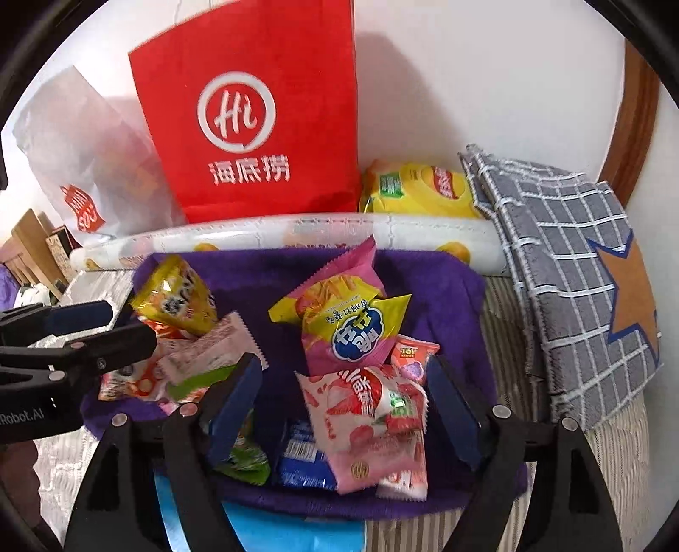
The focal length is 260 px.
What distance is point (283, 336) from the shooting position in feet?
0.694

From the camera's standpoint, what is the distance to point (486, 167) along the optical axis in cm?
20.9

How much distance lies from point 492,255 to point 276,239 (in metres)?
0.209

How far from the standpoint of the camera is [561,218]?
0.226 m

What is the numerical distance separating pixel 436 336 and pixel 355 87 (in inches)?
8.41

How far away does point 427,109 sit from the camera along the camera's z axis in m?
0.271

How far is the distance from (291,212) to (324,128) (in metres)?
0.103

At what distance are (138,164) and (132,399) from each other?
286mm

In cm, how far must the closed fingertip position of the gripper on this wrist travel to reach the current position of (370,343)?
4.4

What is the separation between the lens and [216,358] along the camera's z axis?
0.173 meters

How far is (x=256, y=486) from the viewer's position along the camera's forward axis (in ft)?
0.406

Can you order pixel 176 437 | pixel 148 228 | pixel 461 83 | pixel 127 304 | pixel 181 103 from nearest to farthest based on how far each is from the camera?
pixel 176 437 < pixel 181 103 < pixel 127 304 < pixel 461 83 < pixel 148 228

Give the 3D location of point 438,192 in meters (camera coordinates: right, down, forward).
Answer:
(0.113, -0.115, 0.286)

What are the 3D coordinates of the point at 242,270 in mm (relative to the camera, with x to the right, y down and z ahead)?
(-101, -18, 245)

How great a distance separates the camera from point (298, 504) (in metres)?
0.111

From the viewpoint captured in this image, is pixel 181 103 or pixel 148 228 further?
pixel 148 228

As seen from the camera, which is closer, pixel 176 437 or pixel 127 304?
pixel 176 437

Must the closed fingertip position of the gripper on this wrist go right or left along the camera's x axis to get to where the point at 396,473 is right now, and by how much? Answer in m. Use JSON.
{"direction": "right", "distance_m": 0.030}

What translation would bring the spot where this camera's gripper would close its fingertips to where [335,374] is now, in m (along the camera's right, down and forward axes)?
(-0.007, 0.016, 0.026)

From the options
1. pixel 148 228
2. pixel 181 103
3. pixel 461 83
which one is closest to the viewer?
pixel 181 103

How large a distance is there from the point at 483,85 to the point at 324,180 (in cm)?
25.7

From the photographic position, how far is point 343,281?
6.98 inches

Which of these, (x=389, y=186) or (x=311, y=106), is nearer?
(x=311, y=106)

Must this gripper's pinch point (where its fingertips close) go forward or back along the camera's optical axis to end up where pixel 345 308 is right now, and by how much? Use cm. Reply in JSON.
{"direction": "forward", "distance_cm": 3.5}

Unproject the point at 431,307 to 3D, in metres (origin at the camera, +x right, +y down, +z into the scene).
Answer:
(0.072, 0.016, 0.210)

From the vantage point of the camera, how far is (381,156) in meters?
0.330

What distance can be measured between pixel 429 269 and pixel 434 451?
0.149 metres
